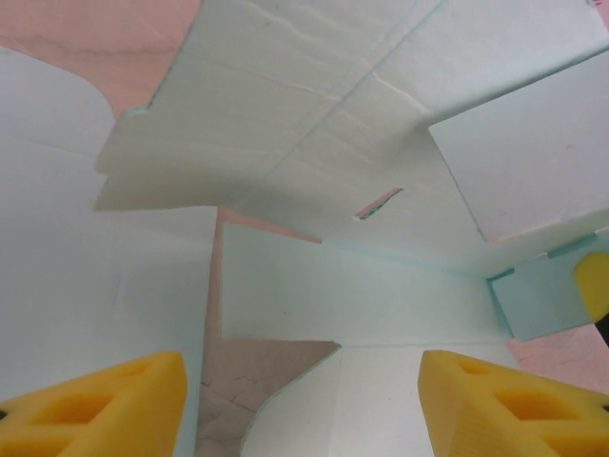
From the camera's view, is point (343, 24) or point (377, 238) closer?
point (343, 24)

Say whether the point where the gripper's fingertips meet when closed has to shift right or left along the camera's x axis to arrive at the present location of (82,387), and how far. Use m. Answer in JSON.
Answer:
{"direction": "left", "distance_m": 0.043}

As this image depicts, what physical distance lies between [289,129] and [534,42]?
5.6 cm

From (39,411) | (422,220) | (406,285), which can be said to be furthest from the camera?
(406,285)

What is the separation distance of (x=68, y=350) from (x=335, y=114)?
0.136 metres

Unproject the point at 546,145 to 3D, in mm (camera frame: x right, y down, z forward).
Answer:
(53, -18, 79)

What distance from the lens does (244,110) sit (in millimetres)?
86

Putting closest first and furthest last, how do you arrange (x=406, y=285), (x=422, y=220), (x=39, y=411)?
(x=39, y=411)
(x=422, y=220)
(x=406, y=285)

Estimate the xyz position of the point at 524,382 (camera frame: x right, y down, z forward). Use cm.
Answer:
(4.4, 3.0, 7.2)

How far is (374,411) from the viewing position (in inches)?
5.74

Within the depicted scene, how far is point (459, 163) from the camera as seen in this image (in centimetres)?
8.5

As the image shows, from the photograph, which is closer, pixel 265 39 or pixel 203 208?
pixel 265 39

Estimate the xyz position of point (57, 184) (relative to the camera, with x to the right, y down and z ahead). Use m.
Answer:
(-0.101, -0.019, 0.155)

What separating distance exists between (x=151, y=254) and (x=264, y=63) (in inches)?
4.81

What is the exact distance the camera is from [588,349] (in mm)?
413

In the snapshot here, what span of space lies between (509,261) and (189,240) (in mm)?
174

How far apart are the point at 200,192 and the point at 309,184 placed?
0.033 metres

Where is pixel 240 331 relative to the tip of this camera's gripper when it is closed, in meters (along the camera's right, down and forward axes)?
(-0.019, -0.004, 0.020)

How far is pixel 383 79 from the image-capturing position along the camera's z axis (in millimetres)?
83

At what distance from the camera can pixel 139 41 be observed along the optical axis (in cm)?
19.1

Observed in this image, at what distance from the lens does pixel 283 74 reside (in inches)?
3.09

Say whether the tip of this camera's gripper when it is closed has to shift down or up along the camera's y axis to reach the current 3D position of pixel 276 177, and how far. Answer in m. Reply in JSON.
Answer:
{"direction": "up", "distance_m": 0.051}

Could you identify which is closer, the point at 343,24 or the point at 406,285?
the point at 343,24

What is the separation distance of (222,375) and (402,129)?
14.0cm

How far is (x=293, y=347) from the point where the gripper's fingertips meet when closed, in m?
0.114

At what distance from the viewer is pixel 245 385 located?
0.183m

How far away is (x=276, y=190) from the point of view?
117mm
